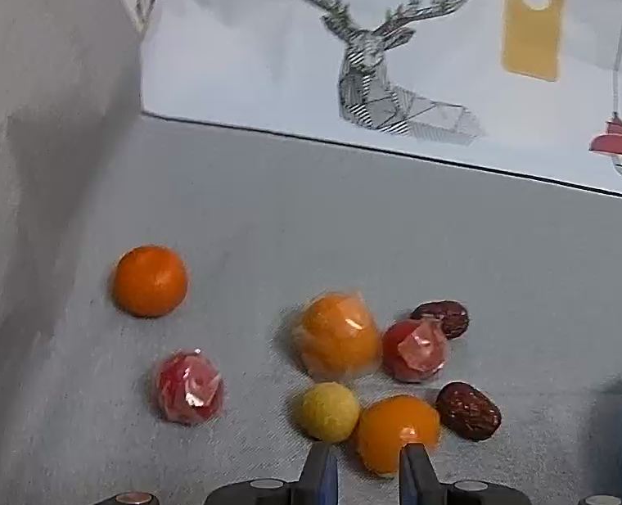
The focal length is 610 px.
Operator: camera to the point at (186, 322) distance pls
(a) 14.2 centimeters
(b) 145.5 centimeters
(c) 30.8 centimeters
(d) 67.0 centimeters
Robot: (c)
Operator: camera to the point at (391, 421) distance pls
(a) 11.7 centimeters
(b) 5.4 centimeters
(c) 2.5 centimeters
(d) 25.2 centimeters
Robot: (d)
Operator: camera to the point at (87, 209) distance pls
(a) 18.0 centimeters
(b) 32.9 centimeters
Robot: (b)
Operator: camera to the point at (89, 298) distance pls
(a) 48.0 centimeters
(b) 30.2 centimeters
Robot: (b)
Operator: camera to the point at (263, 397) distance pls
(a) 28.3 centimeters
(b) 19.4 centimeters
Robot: (a)
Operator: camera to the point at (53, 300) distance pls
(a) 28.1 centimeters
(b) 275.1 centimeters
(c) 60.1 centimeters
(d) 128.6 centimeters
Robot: (a)
